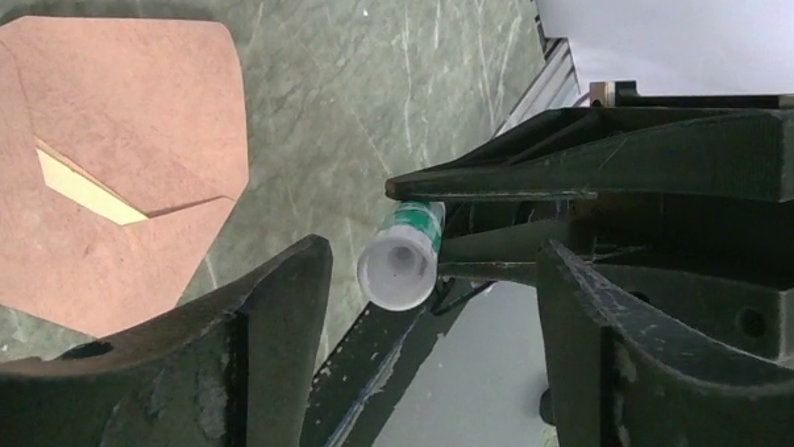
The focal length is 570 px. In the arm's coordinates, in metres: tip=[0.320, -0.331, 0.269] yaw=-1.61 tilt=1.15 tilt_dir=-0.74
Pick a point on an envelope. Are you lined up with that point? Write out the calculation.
Envelope: pixel (73, 170)
Where the gripper would land if lowered vertically: (425, 246)
Offset right in the picture ≈ 0.013 m (measured parallel to the ground, though from here the point appears left of the landing spot)
Offset up in the picture ≈ 0.002 m
Picture right, in the arm's axes = (cos(yaw), sin(yaw)) = (cos(-1.61), sin(-1.61)) = (-0.039, -0.999)
Picture up, in the arm's axes = (-sin(yaw), cos(yaw)) = (0.999, -0.039)
Move = offset right × picture right + offset up × picture up = 0.013 × (-0.039, -0.999) + 0.002 × (0.999, -0.039) = (0.001, -0.013) m
Goal = tip + move = (0.320, -0.331) + (0.001, -0.013) = (0.321, -0.344) m
Length of the move = √(0.001² + (-0.013)²) = 0.013 m
Lined up (within 0.02 m)? 0.013 < 0.02, so yes
